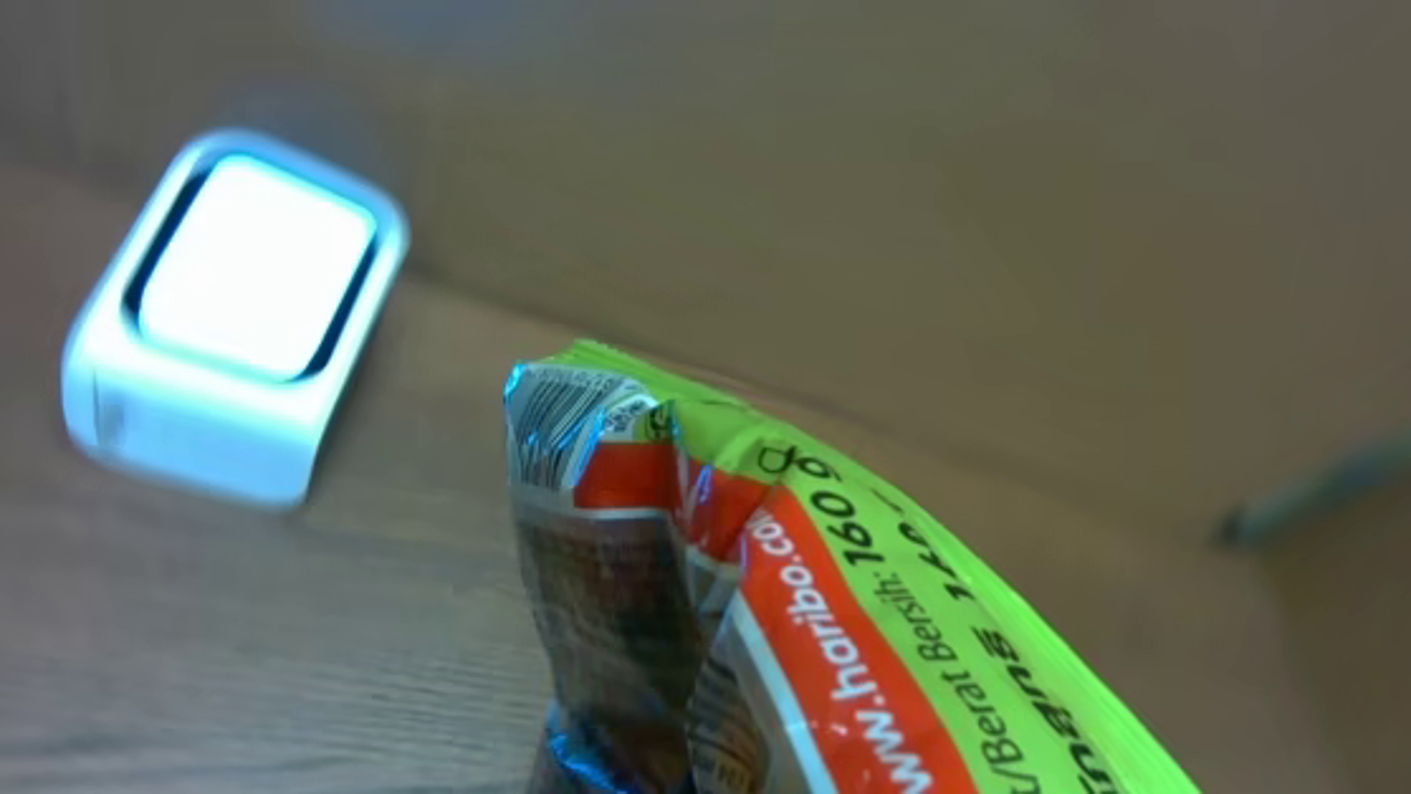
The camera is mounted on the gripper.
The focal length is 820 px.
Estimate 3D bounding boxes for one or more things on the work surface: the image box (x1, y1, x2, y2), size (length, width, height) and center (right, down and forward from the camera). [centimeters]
1. white square device: [61, 131, 407, 508], [16.0, 9.2, 9.1], [-19.1, -4.2, 38.1] cm

